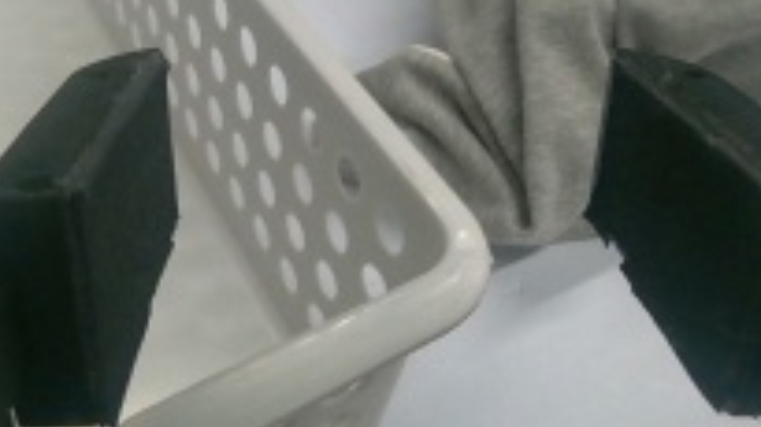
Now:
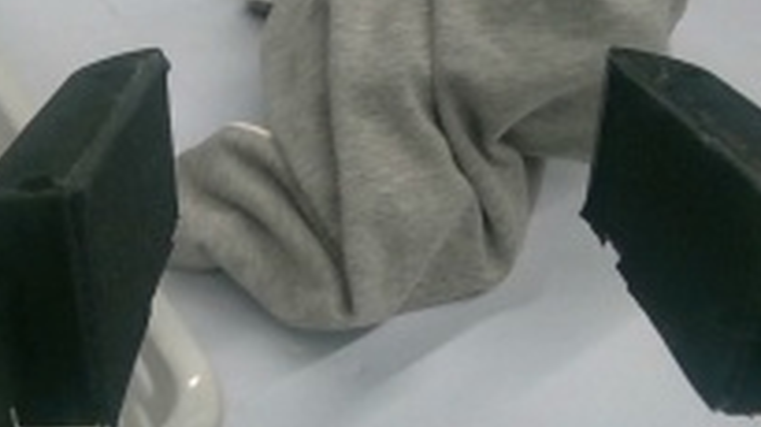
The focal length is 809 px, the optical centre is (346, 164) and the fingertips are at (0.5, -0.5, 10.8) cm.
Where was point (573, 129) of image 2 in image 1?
[743, 77]
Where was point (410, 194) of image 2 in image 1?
[587, 123]
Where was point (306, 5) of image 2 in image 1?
out of view
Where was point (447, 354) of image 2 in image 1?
[604, 283]
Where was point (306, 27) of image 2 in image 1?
out of view
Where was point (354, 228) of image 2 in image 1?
[537, 146]
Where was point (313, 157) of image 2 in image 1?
[495, 81]
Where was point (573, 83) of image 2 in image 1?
[757, 27]
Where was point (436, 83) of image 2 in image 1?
[619, 19]
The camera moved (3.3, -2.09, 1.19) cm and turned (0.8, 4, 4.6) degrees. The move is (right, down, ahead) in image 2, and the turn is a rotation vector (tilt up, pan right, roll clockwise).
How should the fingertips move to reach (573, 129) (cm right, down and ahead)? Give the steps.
Same point in image 1: (743, 77)
Lens distortion: small
Corrected for the turn = (743, 77) rotated by (-0.8, -4, -4.6) degrees = (667, 63)
Disparity in x = 667 - 573 = 94 px
Pixels from centre = 667 - 346 = 321 px
Depth = (focal length * move right - pixels from centre * move ahead) / disparity = (809 * 3.3 - 321 * 1.19) / 94 = (2669.7 - 381.99) / 94 = 2287.71 / 94 = 24.3 cm
Right of the camera = (x - centre x) * depth / focal length = (573 - 346) * 24.3 / 809 = 6.8 cm
Down from the camera = (y - centre y) * depth / focal length = (129 - 164) * 24.3 / 809 = -1.1 cm
From the fingertips = (right, down, depth) - fingertips = (6.8, -1.1, 24.3) - (0.5, -0.5, 10.8) = (6.3, -0.6, 13.5) cm
Between the fingers? no
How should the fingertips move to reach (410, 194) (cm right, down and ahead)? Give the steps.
Same point in image 1: (587, 123)
Lens distortion: small
Corrected for the turn = (587, 123) rotated by (-0.8, -4, -4.6) degrees = (523, 118)
Disparity in x = 523 - 410 = 113 px
Pixels from centre = 523 - 346 = 177 px
Depth = (focal length * move right - pixels from centre * move ahead) / disparity = (809 * 3.3 - 177 * 1.19) / 113 = (2669.7 - 210.63) / 113 = 2459.07 / 113 = 21.8 cm
Right of the camera = (x - centre x) * depth / focal length = (410 - 346) * 21.8 / 809 = 1.7 cm
Down from the camera = (y - centre y) * depth / focal length = (194 - 164) * 21.8 / 809 = 0.8 cm
From the fingertips = (right, down, depth) - fingertips = (1.7, 0.8, 21.8) - (0.5, -0.5, 10.8) = (1.2, 1.3, 11.0) cm
Between the fingers? no
